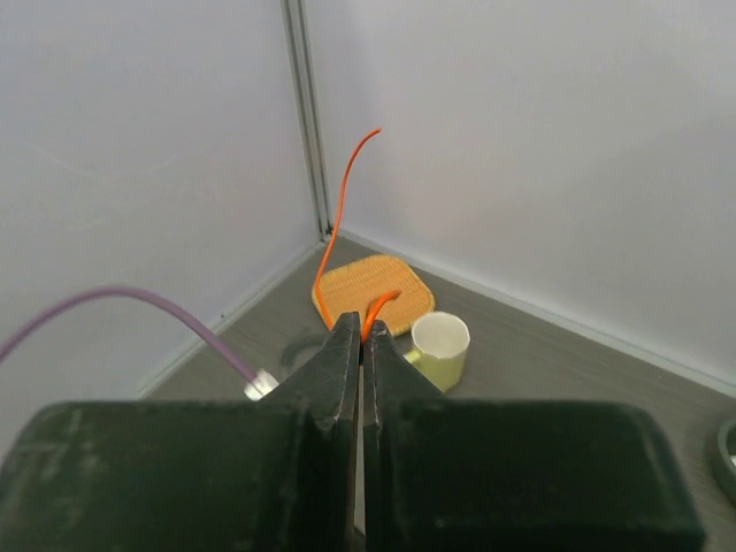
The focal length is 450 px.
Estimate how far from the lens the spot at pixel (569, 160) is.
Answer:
0.643 metres
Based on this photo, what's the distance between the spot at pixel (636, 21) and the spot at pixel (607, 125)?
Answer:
0.123 metres
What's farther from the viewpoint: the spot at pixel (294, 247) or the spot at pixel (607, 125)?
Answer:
the spot at pixel (294, 247)
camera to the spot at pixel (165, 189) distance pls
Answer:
0.691 metres
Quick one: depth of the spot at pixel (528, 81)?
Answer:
0.613 metres
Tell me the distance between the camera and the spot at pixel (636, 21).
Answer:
0.506 metres
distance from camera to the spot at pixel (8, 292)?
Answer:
0.566 metres
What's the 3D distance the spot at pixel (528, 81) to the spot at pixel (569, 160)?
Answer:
0.127 metres
